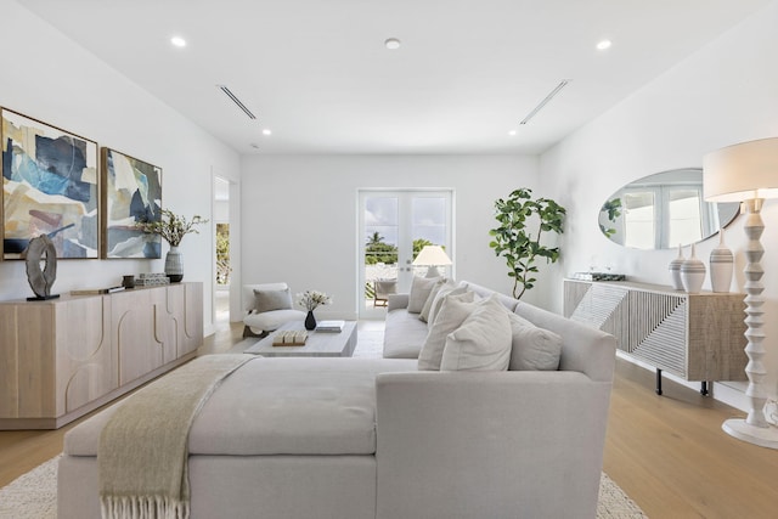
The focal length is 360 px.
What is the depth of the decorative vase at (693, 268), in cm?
266.2
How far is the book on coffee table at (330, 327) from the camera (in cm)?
347.9
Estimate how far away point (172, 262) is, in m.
3.680
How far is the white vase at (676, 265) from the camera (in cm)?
284.0
